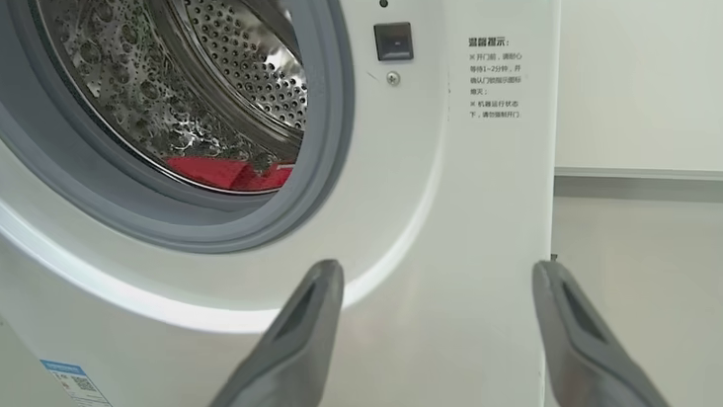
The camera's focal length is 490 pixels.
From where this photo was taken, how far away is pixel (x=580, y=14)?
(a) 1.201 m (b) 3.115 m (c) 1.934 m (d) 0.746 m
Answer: d
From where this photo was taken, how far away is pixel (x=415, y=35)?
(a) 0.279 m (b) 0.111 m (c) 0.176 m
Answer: a
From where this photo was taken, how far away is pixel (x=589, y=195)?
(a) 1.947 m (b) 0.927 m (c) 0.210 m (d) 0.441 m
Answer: b
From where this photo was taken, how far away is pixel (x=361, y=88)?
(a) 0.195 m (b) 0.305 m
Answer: b
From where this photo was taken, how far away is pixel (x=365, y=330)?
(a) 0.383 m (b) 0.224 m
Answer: a
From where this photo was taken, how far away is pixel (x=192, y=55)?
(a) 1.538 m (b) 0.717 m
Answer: b
